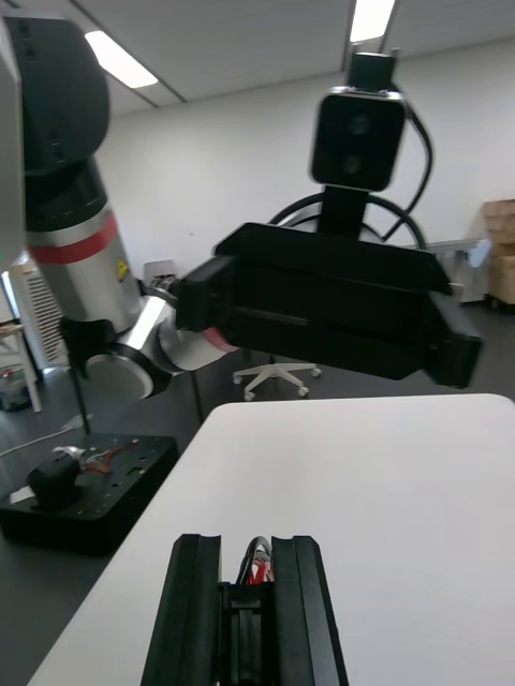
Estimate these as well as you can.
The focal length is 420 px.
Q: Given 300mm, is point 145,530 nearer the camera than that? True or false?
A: false
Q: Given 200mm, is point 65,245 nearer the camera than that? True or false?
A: false
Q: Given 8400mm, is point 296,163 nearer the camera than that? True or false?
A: true
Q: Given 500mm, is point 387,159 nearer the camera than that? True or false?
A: true
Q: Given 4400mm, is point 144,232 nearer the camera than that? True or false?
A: false
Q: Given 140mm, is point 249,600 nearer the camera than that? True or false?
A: true
